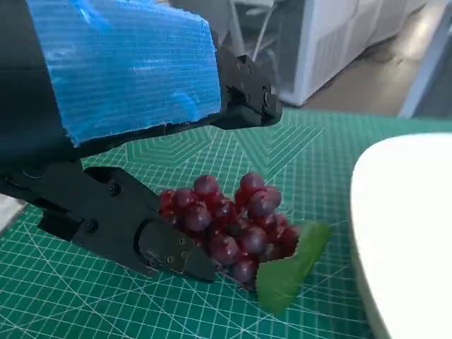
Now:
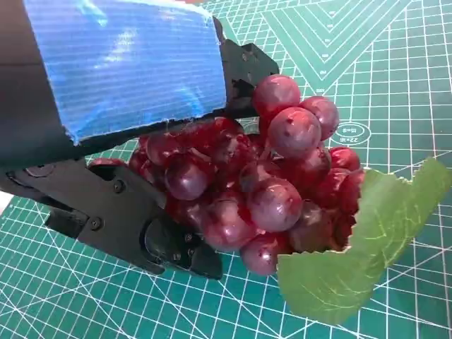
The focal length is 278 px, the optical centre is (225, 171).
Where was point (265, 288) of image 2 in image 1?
[233, 300]
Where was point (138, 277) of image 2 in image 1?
[137, 296]
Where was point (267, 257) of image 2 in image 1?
[246, 270]
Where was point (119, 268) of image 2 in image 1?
[120, 290]
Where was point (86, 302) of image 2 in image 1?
[91, 317]
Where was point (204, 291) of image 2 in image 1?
[190, 304]
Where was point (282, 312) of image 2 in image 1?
[243, 314]
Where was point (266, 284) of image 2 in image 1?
[233, 298]
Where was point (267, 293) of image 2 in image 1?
[234, 303]
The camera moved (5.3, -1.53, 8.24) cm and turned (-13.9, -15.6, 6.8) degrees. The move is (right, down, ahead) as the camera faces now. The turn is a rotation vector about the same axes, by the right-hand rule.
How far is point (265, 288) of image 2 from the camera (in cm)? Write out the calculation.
Match in image 1: (233, 300)
Lens distortion: small
With the camera's turn undone = (233, 300) rotated by (13.9, 15.6, -6.8) degrees = (319, 223)
Parallax in y = 223 - 288 = -65 px
Pixels from centre = 223 - 171 = 52 px
Depth = (focal length · move down - pixels from centre · move ahead) / parallax = (278 · (-1.53) - 52 · 8.24) / (-65) = (-425.34 - 428.48) / (-65) = -853.82 / (-65) = 13.1 cm
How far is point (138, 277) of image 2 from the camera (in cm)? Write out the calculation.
Match in image 1: (137, 296)
Lens distortion: small
With the camera's turn undone = (137, 296) rotated by (13.9, 15.6, -6.8) degrees = (229, 222)
Parallax in x = 229 - 138 = 91 px
Pixels from centre = 229 - 225 = 4 px
Depth = (focal length · move right - pixels from centre · move ahead) / parallax = (278 · 5.3 - 4 · 8.24) / 91 = (1473.4 - 32.96) / 91 = 1440.44 / 91 = 15.8 cm
